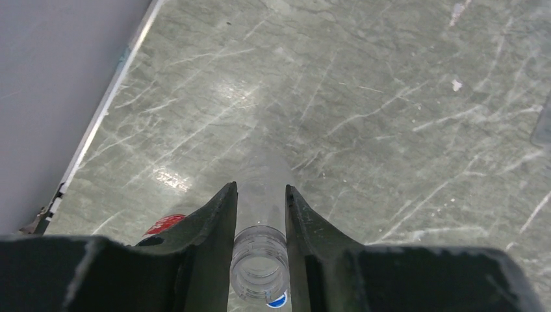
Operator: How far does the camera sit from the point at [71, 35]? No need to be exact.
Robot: 24 centimeters
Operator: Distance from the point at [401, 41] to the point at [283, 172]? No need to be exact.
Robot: 20 centimeters
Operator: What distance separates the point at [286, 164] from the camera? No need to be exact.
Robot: 33 centimeters
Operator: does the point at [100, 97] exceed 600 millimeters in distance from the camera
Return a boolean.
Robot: false
